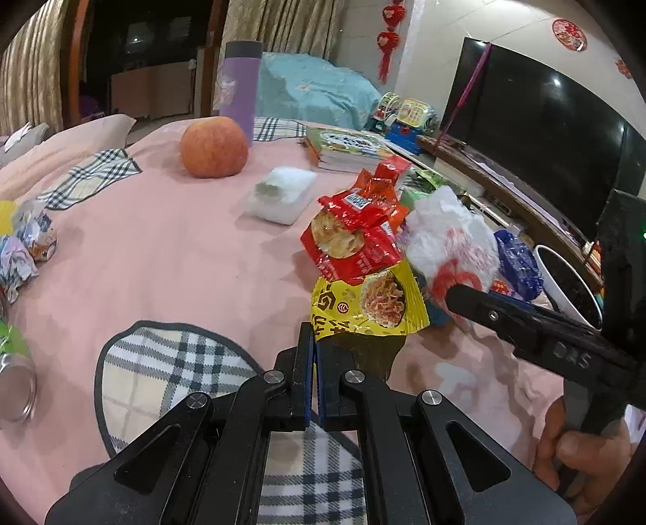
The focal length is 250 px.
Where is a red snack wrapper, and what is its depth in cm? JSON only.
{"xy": [348, 239], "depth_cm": 17.2}
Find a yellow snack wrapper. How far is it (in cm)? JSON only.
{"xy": [386, 303], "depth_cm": 11.5}
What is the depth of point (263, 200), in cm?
22.2
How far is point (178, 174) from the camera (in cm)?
28.2
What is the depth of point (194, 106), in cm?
266.5
